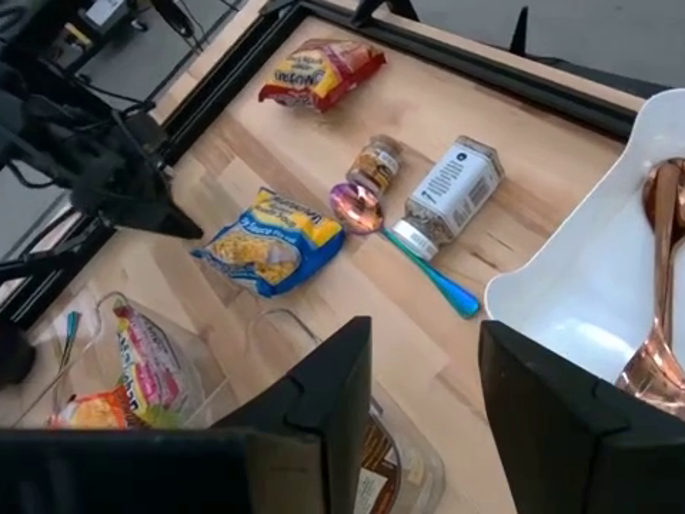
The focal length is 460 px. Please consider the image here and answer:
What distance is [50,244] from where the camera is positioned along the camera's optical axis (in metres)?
0.783

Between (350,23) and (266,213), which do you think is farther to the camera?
(350,23)

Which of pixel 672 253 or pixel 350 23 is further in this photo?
pixel 350 23

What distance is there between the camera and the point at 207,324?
1.743 ft

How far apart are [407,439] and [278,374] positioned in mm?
147

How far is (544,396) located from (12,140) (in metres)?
0.481

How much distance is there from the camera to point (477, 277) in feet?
1.267

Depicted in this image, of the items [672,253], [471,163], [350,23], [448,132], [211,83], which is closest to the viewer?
[672,253]

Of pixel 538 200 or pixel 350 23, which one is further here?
pixel 350 23

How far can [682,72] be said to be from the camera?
4.074ft

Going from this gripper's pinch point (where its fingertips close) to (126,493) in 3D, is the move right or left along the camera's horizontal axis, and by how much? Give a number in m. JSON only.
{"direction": "left", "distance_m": 0.037}

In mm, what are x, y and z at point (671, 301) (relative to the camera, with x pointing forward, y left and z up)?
(286, -217, -30)

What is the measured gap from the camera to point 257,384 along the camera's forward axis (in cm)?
46.0

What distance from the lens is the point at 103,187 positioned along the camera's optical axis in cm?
44.8

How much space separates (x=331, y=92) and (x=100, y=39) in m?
3.763

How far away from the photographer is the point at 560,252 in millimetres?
322

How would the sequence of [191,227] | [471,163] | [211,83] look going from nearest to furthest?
[471,163]
[191,227]
[211,83]

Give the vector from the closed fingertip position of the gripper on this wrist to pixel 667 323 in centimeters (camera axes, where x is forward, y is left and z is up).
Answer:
(17.0, -18.7, -2.3)

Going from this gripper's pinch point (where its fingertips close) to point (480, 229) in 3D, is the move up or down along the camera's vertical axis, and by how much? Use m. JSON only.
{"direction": "up", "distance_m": 0.044}

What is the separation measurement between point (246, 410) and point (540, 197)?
377mm

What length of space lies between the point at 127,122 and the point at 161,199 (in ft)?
0.284

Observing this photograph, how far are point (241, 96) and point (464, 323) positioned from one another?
50.2cm

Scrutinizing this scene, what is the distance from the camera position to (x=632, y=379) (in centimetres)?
25.3

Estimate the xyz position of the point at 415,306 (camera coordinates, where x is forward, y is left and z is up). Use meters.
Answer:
(0.405, -0.066, -0.044)

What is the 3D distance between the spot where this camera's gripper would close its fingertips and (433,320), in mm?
291

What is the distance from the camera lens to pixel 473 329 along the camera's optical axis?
0.370 meters

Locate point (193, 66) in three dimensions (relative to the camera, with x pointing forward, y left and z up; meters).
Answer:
(0.812, 0.251, 0.323)
